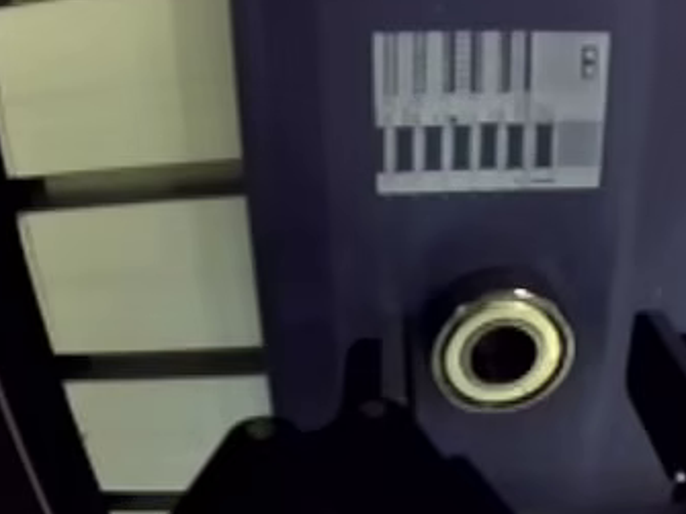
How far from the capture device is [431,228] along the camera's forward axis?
0.17 meters

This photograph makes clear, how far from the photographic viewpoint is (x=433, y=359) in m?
0.18

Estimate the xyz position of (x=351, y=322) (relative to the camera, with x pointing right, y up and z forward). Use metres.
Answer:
(0.002, -0.015, 0.185)

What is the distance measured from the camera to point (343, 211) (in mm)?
172

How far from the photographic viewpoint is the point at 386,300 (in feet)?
0.60

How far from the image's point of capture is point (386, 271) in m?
0.18

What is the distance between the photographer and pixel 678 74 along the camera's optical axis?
15.8 centimetres

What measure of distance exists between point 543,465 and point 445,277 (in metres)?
0.07

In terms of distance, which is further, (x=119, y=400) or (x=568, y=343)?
(x=119, y=400)

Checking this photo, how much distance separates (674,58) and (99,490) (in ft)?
0.64

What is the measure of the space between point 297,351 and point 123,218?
0.05m

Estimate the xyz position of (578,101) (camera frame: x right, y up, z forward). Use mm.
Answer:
(50, 34, 161)

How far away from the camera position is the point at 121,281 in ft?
0.62

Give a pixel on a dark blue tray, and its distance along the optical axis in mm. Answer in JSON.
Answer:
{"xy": [320, 97], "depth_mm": 160}

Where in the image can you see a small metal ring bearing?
(502,353)

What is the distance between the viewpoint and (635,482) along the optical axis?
8.36 inches

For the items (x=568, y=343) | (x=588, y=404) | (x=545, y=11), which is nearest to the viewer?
(x=545, y=11)

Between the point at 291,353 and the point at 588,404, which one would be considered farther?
the point at 588,404

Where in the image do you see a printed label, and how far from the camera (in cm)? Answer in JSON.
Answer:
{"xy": [490, 111], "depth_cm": 16.2}

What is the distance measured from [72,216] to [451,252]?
0.295 feet
